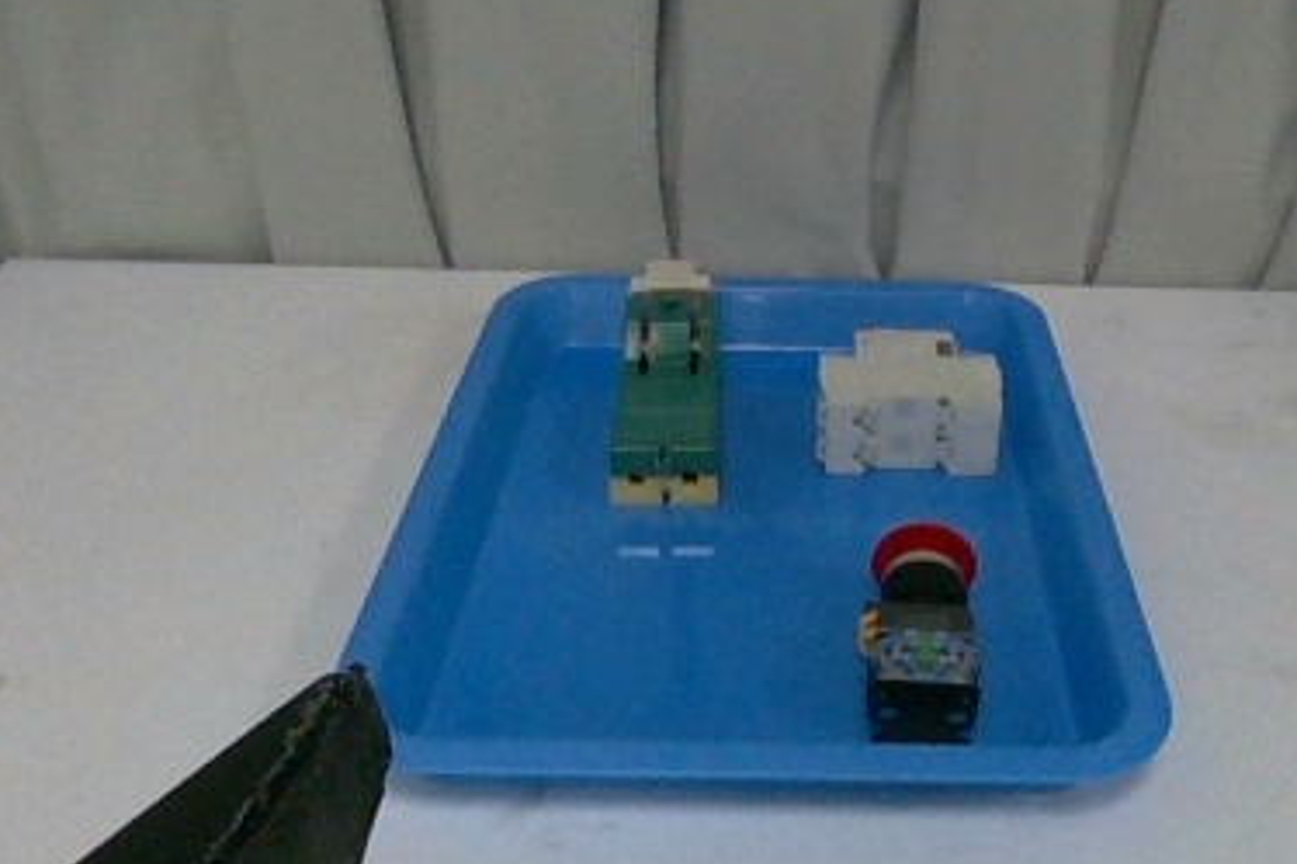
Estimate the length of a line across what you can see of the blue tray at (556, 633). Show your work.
Actual size ~ 26.3 cm
Edges: (398, 528), (1116, 538)
Size in pixels = sqrt((1116 - 398)**2 + (538 - 528)**2) = 718 px
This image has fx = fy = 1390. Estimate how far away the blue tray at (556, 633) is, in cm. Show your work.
Distance = focal length * actual size / size in pixels = 1390 * 26.3 / 718 = 50.9 cm
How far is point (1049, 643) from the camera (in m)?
0.50
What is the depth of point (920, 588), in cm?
48.0
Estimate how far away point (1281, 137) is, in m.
0.70
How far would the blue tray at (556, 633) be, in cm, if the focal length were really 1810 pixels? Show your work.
Distance = focal length * actual size / size in pixels = 1810 * 26.3 / 718 = 66.3 cm
